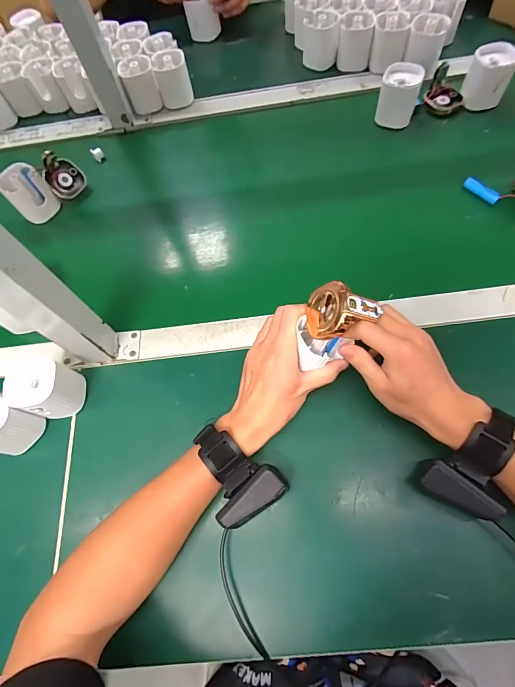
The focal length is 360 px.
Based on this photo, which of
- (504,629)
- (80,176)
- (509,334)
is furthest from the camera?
(80,176)

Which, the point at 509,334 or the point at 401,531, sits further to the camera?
the point at 509,334

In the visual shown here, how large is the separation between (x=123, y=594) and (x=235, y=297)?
49.9 cm

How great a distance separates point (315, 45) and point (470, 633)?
82.1 centimetres

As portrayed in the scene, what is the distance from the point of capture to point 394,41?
584mm

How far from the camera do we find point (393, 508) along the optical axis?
34.9 cm

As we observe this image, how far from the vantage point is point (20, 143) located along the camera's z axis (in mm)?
647

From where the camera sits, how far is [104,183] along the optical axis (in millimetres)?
605

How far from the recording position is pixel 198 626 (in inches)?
13.25

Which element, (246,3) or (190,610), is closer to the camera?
(190,610)

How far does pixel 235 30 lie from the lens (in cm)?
72.3

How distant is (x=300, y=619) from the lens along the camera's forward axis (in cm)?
32.5

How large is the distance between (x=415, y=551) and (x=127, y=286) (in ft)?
1.584

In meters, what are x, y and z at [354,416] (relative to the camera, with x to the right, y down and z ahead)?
(0.106, 0.080, 0.392)

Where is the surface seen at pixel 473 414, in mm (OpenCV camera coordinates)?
(196, 65, 325)

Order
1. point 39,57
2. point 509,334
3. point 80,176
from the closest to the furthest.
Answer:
point 509,334
point 80,176
point 39,57

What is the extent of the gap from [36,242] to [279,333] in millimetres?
431

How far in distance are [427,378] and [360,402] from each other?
8.6cm

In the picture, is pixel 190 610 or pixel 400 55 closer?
pixel 190 610

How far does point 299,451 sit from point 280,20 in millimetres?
832

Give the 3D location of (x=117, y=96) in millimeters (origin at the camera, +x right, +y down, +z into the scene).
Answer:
(-228, -402, 583)

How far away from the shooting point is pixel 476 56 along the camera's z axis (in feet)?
1.753

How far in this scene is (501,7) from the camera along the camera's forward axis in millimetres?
637
